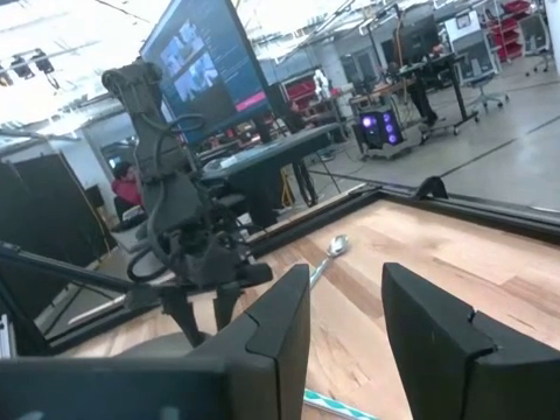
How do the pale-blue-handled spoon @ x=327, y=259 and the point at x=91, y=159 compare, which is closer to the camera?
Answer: pale-blue-handled spoon @ x=327, y=259
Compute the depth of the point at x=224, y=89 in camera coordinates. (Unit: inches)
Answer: 46.3
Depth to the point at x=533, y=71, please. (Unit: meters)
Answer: 5.506
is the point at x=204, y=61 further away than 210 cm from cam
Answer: No.
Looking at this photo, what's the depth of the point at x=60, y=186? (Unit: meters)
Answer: 4.740
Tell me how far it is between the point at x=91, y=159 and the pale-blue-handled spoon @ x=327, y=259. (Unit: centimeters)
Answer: 509.3
